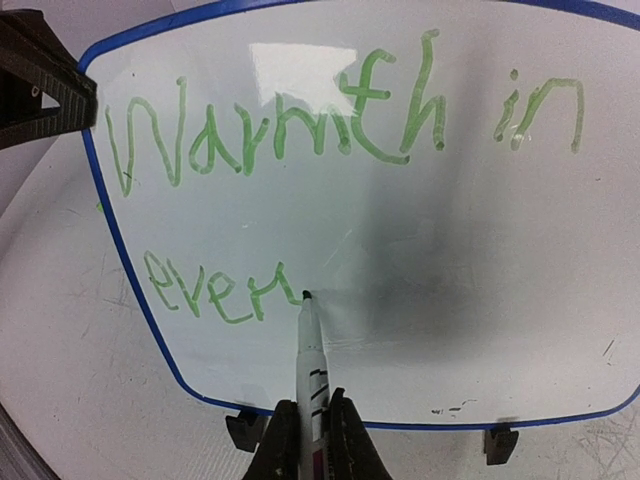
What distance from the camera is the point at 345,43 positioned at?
0.303ft

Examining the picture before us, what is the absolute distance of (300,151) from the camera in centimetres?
11.3

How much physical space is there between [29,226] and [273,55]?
0.477 meters

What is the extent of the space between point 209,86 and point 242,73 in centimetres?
1.3

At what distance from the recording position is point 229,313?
15.7 centimetres

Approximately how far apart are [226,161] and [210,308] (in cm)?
7.4

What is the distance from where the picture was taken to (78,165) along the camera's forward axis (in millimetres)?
414

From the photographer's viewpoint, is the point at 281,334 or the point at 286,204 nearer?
the point at 286,204

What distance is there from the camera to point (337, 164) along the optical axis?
0.112 meters

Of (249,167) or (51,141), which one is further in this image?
(51,141)

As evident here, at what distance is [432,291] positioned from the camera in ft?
0.424

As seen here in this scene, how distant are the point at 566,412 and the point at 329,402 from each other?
0.170 metres

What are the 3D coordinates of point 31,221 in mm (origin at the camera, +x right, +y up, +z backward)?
(-401, 29, -379)

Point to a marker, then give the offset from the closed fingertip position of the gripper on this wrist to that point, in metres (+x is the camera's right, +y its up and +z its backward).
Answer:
(311, 350), offset (-0.003, 0.016, -0.013)

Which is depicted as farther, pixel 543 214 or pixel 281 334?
pixel 281 334

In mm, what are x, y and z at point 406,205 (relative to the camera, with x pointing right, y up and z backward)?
(32, 12, -115)

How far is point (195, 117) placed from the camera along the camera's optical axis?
113mm

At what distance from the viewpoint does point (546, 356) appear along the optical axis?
0.134 metres
